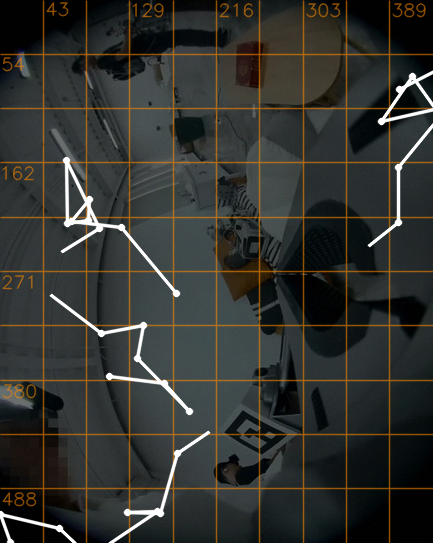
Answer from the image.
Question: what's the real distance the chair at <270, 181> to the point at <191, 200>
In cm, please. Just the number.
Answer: 165

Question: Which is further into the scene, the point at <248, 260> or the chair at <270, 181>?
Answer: point at <248, 260>

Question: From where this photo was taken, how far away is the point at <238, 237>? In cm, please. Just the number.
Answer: 126

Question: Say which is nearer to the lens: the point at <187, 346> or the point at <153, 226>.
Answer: point at <187, 346>

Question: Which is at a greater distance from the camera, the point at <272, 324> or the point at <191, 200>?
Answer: point at <191, 200>

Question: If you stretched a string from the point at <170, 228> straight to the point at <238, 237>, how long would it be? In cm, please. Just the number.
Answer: 127

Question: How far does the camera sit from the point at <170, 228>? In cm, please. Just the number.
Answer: 200

